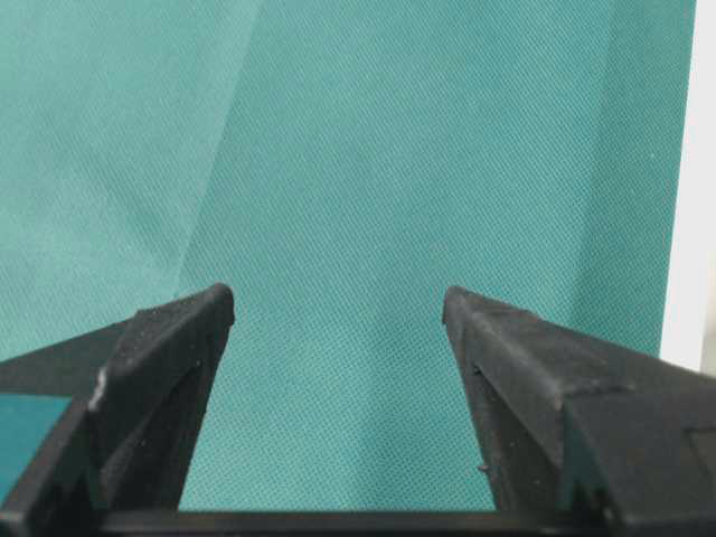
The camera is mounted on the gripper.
### Report the depth value at the spot at pixel (248, 323).
I'd estimate 227mm.

### How far into the scene is the spot at pixel (206, 99), counting from the camera?
244mm or so.

### camera to the spot at pixel (57, 141) distance pls
It's roughly 236mm from the lens.

### Camera distance of the spot at pixel (186, 266)?
It's roughly 230mm from the lens.

